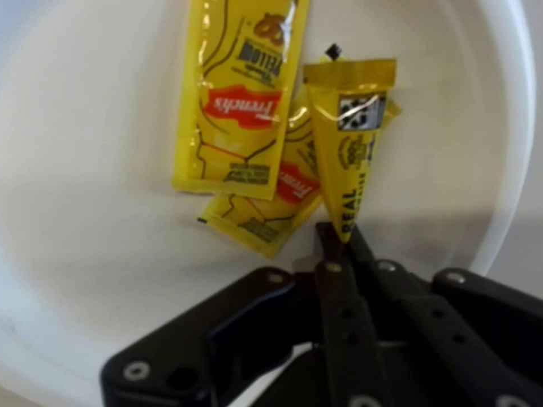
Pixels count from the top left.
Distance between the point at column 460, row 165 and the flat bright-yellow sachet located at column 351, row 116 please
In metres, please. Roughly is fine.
About 0.06 metres

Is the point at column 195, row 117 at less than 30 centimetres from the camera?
Yes

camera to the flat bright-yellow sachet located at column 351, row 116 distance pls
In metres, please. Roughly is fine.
About 0.14 metres

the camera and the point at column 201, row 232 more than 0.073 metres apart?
Yes

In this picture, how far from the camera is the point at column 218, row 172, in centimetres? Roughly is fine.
About 15 centimetres

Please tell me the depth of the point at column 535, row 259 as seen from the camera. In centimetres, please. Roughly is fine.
About 19 centimetres

